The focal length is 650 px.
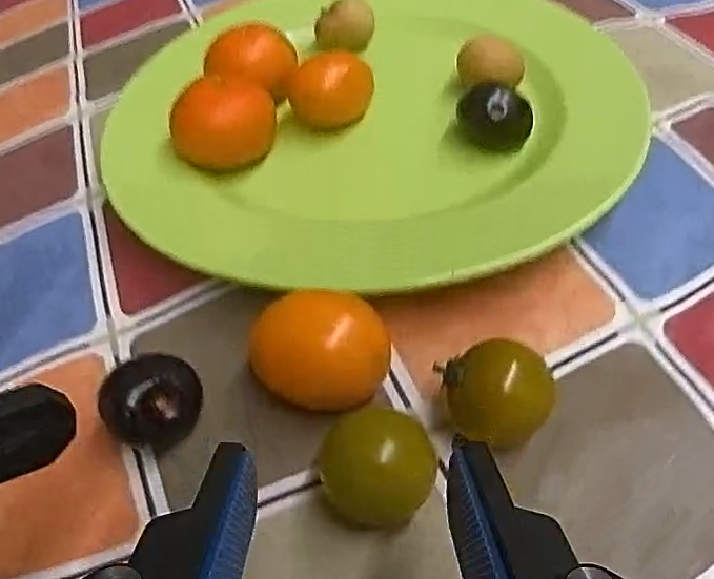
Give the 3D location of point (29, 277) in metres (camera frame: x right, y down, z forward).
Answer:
(-0.126, -0.004, 0.228)

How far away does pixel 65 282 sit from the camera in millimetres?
224

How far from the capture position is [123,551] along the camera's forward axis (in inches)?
6.15

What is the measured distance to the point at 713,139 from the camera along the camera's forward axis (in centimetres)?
24.2

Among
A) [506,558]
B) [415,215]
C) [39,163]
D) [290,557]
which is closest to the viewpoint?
[506,558]

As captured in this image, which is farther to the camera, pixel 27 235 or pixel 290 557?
pixel 27 235

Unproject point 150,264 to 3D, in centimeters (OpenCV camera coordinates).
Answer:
(-7.4, -0.9, 22.5)

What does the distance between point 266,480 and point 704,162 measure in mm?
205

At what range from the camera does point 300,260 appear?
19.5 cm

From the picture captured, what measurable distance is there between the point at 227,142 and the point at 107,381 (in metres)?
0.101

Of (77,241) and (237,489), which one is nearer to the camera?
(237,489)

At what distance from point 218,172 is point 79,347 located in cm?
8.5

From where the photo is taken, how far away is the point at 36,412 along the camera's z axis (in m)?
0.104

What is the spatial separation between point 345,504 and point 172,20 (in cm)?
32.6

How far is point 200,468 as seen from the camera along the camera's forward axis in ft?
0.562

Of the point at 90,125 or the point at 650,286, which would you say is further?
the point at 90,125

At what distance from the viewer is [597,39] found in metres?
0.262

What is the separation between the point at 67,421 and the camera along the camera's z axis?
0.110 metres

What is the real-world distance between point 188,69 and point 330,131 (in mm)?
82

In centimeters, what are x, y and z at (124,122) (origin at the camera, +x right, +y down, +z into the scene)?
(-9.8, -7.1, 25.6)

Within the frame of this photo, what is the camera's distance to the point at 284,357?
164 millimetres

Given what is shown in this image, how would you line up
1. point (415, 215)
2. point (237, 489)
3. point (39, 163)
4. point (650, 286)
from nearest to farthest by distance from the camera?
point (237, 489) < point (650, 286) < point (415, 215) < point (39, 163)

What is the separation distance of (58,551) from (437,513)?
0.105 metres
